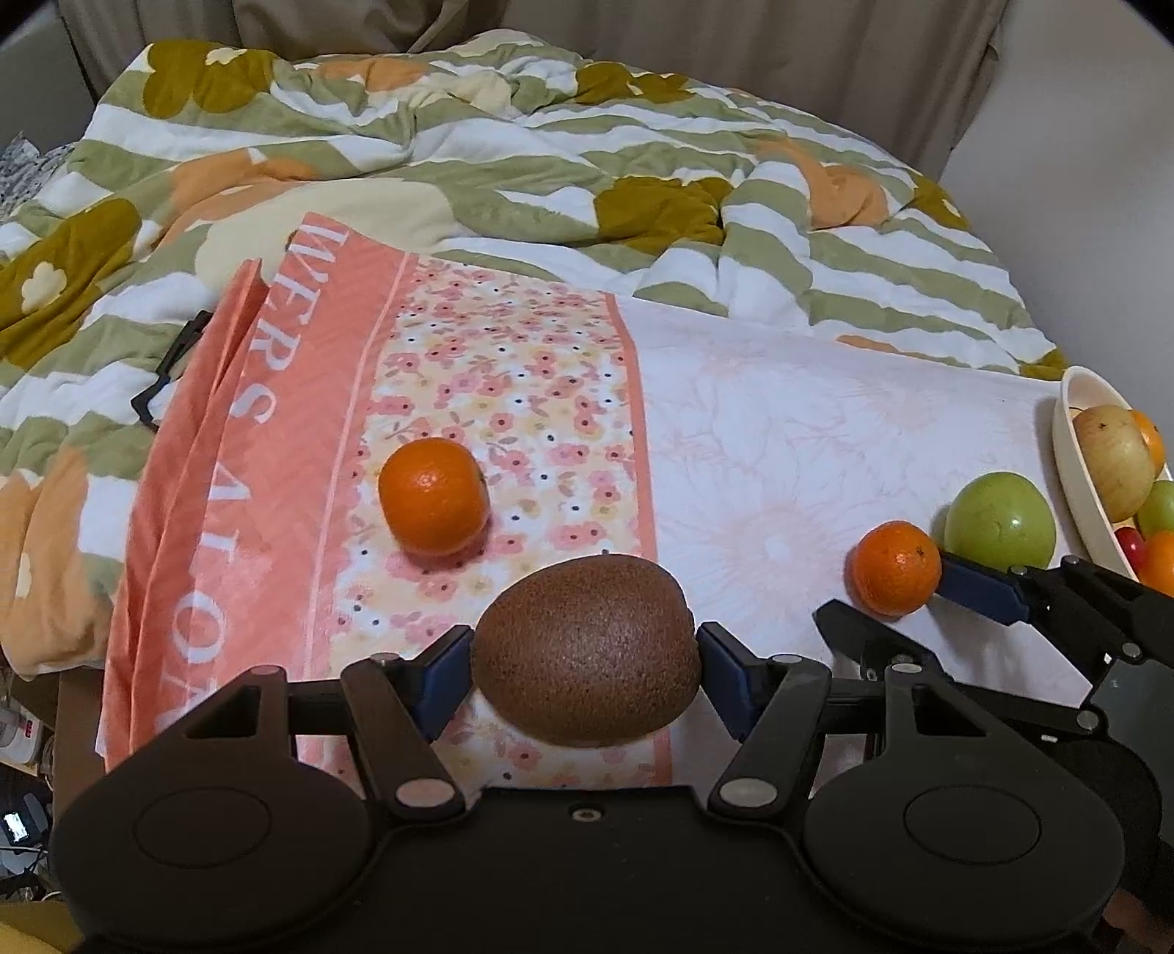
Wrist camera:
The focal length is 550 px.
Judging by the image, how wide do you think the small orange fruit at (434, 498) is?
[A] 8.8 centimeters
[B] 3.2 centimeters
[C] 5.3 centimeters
B
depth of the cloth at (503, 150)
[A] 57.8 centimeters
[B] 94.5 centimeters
A
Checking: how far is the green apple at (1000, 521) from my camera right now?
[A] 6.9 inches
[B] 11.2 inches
A
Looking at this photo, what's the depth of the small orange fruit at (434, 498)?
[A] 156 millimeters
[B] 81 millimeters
A
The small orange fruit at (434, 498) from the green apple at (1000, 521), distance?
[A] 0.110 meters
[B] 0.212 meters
B
